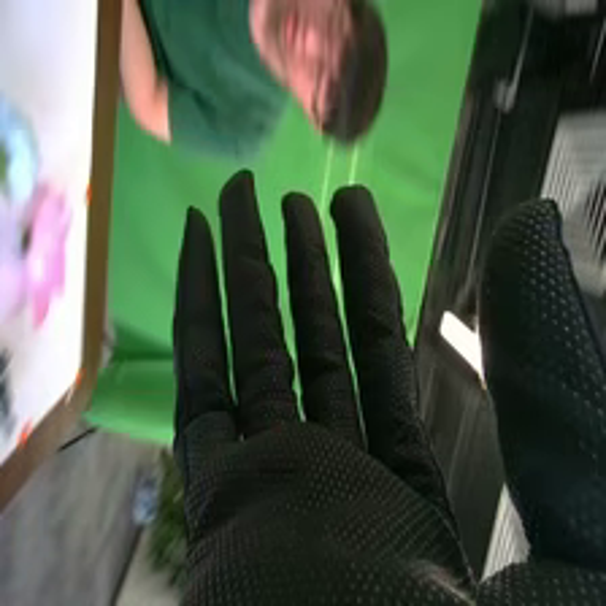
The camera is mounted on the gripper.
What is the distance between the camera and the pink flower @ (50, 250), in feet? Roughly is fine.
1 foot
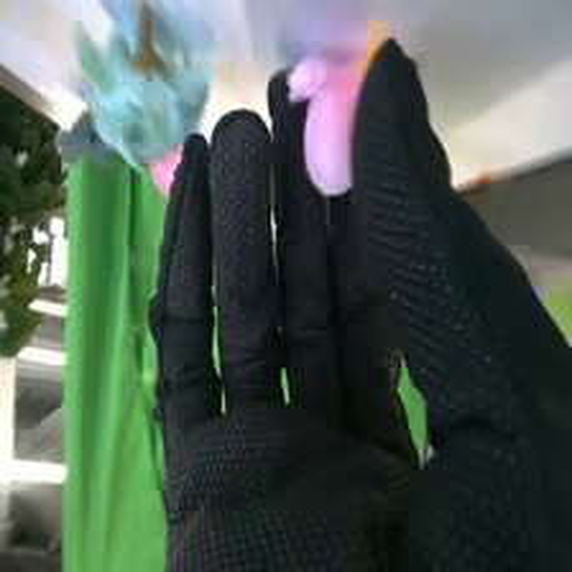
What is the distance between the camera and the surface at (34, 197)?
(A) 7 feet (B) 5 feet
A
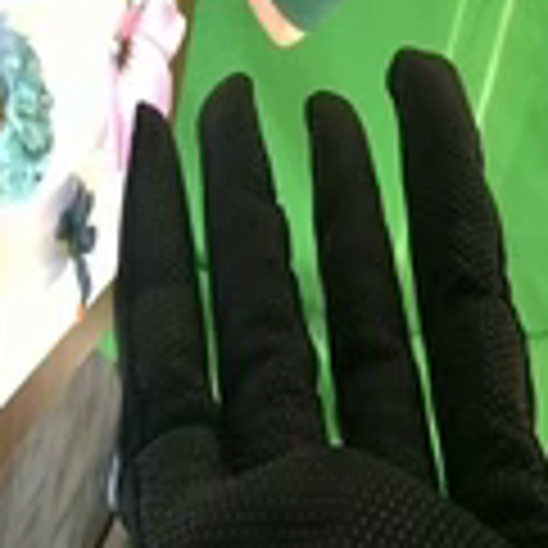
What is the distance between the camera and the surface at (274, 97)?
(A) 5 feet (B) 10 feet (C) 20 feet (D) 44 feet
A
